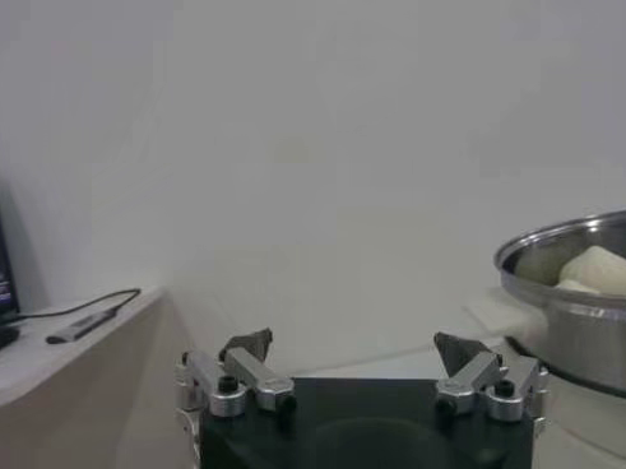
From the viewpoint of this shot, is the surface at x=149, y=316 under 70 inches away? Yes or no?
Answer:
yes
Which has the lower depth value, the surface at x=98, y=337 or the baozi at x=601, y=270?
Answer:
baozi at x=601, y=270
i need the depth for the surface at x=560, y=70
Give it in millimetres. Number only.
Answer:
633
